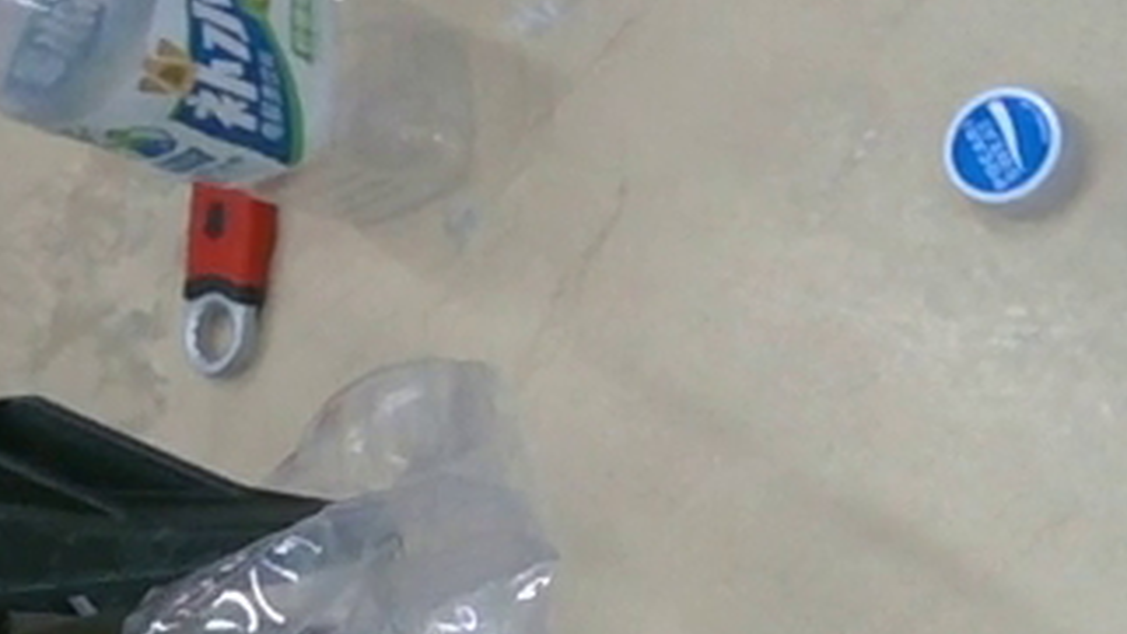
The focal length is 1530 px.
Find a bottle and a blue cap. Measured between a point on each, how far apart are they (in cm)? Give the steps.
Bottle: at (159, 40), depth ≈ 39.2 cm
Blue cap: at (1006, 134), depth ≈ 37.4 cm
Gap in the image plane ≈ 21.4 cm
Depth gap = 39.2 - 37.4 = 1.8 cm
Straight-line distance = √(gap in the image plane² + depth gap²) = √(21.4² + 1.8²) = 21.5 cm
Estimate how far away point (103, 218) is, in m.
0.612
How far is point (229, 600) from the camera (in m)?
0.204
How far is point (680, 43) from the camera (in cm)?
45.2
